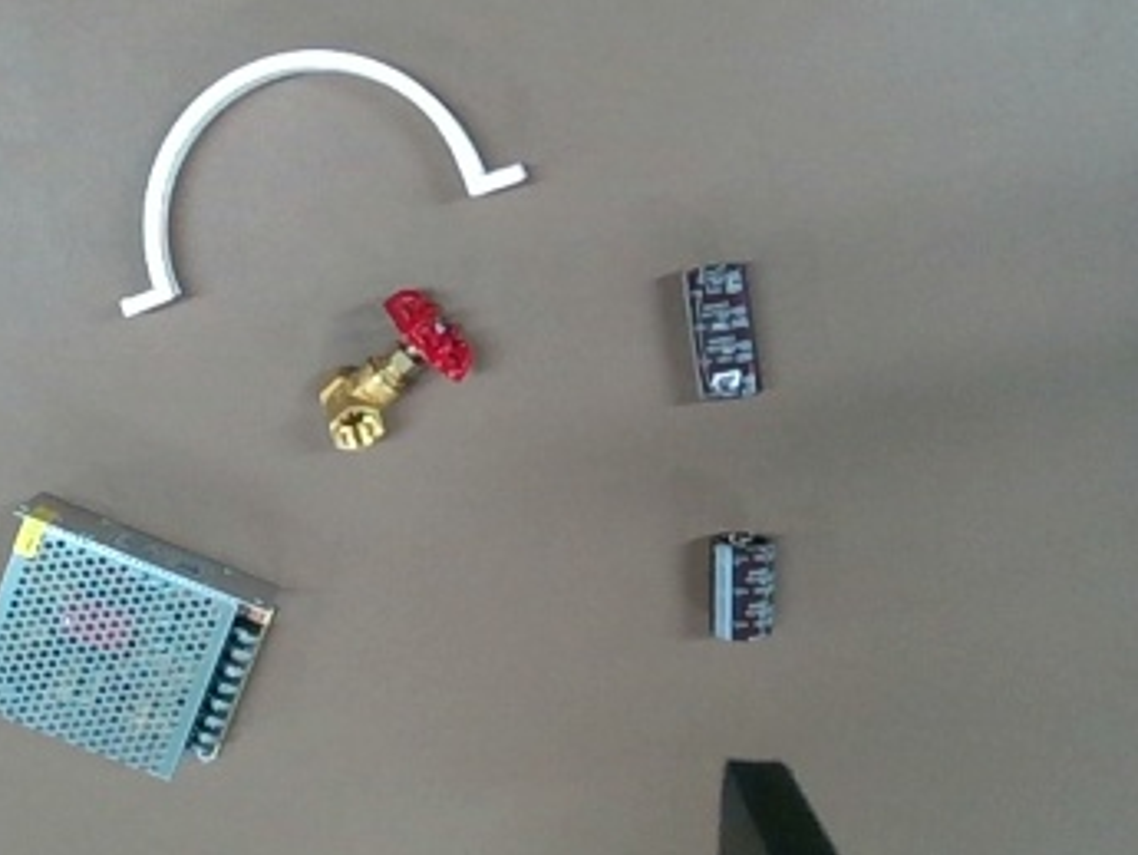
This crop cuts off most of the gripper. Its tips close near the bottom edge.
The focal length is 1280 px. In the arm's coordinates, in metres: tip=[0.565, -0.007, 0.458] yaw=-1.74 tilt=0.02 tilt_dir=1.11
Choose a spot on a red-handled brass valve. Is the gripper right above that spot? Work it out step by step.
Red-handled brass valve: pixel (364, 391)
Spot straight below the gripper: (424, 396)
Gap right in the image ≈ -0.027 m
Gap up in the image ≈ 0.006 m
Image right, in the arm's axes = (cos(yaw), sin(yaw)) = (cos(-1.74), sin(-1.74)) = (-0.168, -0.986)
Image up, in the arm's axes = (-sin(yaw), cos(yaw)) = (0.986, -0.168)
Move = gap right · image right + gap up · image up = -0.027 · (-0.168, -0.986) + 0.006 · (0.986, -0.168) = (0.010, 0.026) m
New position = tip + move = (0.565, -0.007) + (0.010, 0.026) = (0.575, 0.019) m
Distance to move = √(0.010² + 0.026²) = 0.028 m
Lined up (within 0.02 m)? 0.028 ≥ 0.02, so no
